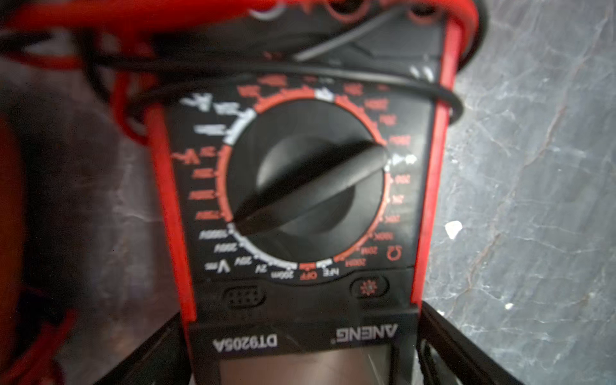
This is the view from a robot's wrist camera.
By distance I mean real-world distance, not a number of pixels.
Q1. dist point (74,295) to point (209,106)?
A1. 11 centimetres

Q2. Quick one: depth of point (66,192)?
A2. 9 centimetres

Q3. how far point (66,192) from point (141,164)
A3. 3 centimetres

